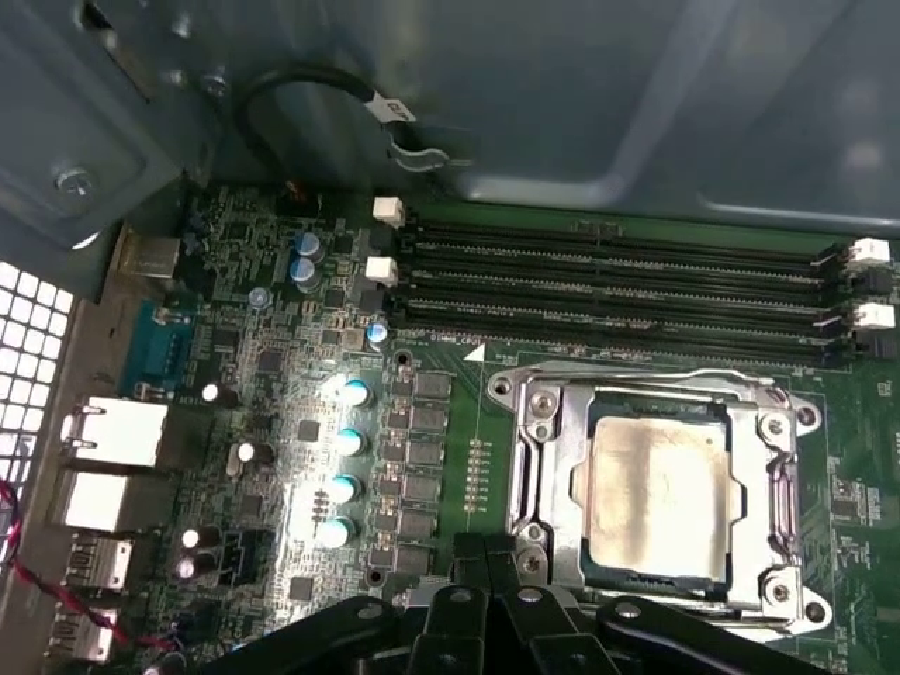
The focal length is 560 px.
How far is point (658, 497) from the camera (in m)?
0.159
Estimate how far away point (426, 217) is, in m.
0.189
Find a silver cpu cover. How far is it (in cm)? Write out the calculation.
Location: (654, 484)
Opposite edges: (510, 493), (797, 508)
Apparent size = √((797 − 510)² + (508 − 493)²) = 287 px
Actual size ≈ 8.3 cm
Depth = focal length × actual size ÷ apparent size = 560 × 8.3 ÷ 287 = 16.2 cm
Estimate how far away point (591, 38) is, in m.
0.123
